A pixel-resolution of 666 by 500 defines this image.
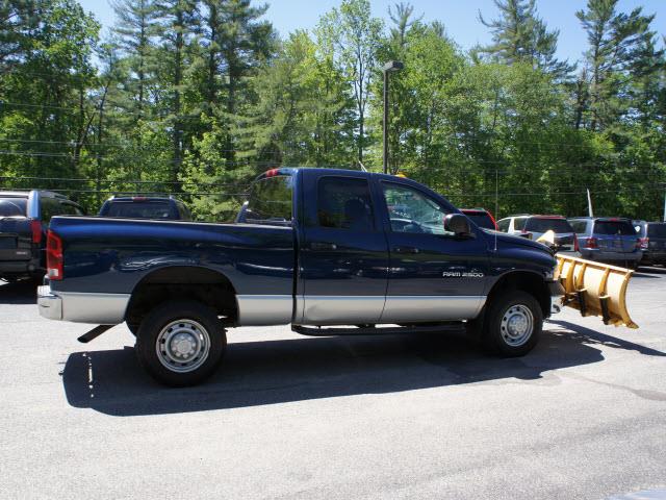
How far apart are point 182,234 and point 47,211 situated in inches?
282

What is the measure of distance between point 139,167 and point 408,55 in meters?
23.5

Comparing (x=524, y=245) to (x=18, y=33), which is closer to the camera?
(x=524, y=245)

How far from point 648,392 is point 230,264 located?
410 cm

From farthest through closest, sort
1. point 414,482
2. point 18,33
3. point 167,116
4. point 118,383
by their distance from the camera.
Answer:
point 167,116, point 18,33, point 118,383, point 414,482

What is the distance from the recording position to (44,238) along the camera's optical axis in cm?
996

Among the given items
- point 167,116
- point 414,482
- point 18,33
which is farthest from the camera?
point 167,116

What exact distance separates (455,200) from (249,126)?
1873cm

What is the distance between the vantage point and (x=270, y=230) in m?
5.11

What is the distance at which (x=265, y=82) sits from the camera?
3641cm

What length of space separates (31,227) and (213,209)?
28.3m

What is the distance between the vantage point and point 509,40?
50.5 meters

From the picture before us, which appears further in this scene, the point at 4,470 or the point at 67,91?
the point at 67,91

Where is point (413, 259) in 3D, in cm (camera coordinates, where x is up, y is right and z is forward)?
(-10, 84, 562)

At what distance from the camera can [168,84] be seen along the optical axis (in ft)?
144

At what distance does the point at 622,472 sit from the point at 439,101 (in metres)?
43.0

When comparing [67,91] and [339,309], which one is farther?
[67,91]

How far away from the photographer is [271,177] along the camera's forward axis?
6105 mm

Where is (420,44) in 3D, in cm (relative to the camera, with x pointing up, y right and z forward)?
(1729, 740, 4550)

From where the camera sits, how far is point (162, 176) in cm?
4347

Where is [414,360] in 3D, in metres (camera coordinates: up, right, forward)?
(-1.27, 0.94, 6.21)

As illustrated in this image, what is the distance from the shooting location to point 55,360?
584 centimetres

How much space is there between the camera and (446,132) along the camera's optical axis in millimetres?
44188
